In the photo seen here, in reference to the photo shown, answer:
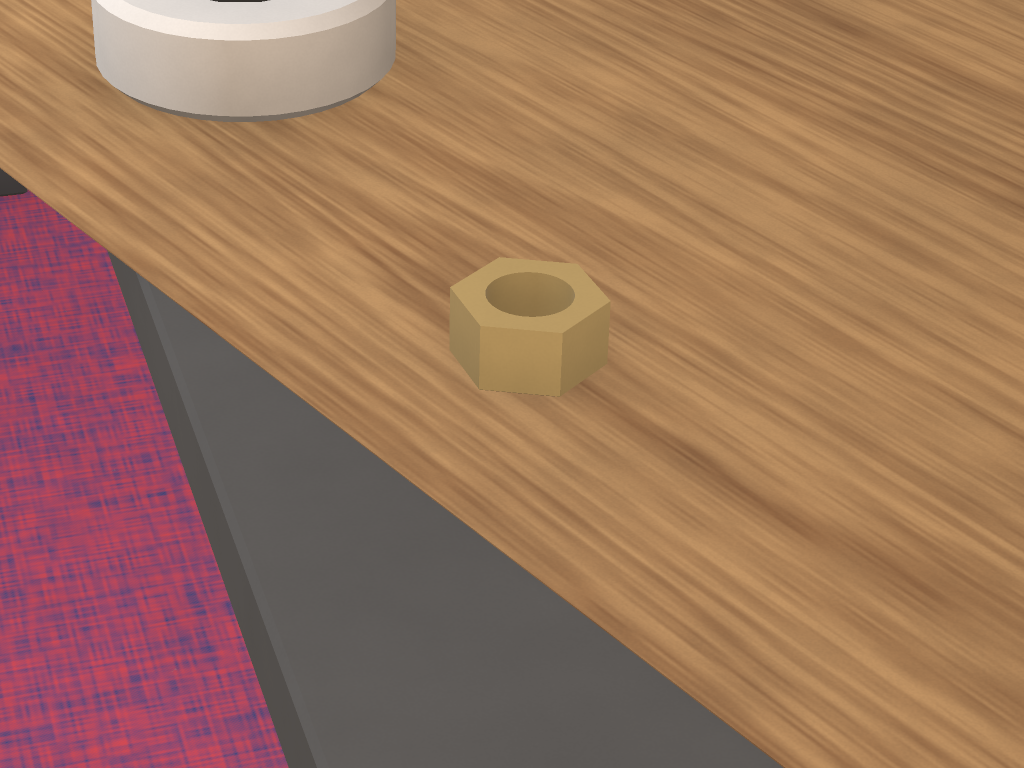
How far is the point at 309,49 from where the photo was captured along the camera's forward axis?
764 mm

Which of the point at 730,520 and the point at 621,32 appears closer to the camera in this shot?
the point at 730,520

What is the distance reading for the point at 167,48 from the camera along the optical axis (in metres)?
0.76

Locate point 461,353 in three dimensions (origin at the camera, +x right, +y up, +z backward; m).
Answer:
(-0.014, 0.008, -0.646)

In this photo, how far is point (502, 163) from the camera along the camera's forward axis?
75.4 centimetres

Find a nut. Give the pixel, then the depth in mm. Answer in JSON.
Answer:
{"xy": [529, 326], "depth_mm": 627}

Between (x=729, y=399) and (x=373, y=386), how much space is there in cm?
9.7

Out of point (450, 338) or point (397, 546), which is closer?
point (397, 546)

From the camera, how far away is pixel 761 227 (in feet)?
2.37

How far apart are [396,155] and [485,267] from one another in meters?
0.12

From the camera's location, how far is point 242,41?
0.76 metres

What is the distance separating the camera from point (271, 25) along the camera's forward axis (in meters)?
0.76

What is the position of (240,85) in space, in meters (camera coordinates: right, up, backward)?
(-0.089, 0.097, -0.764)

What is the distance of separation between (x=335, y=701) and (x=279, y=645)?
0.03 m

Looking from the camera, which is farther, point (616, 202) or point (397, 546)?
point (616, 202)

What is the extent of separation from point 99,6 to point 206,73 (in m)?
0.05

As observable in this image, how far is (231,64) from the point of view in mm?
760

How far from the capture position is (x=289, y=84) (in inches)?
30.21
